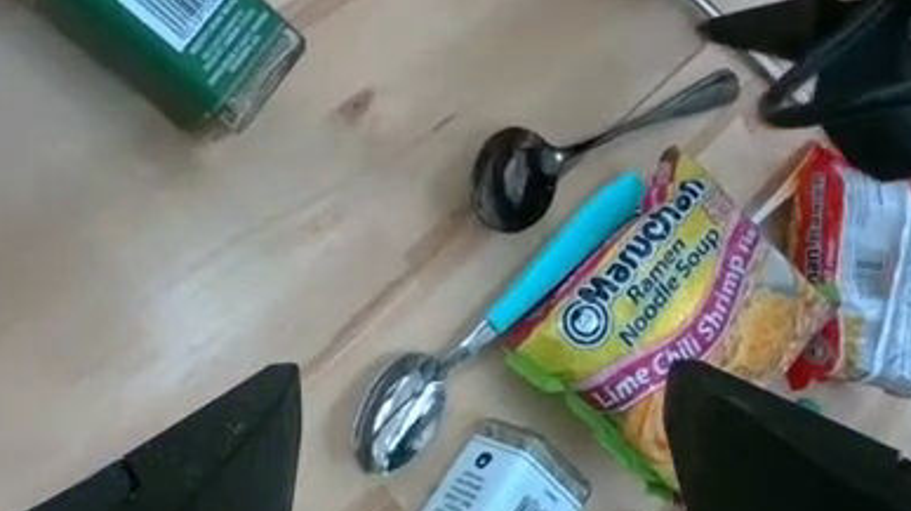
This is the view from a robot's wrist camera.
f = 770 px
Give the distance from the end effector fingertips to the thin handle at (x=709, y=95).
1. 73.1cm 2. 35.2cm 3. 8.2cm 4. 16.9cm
2
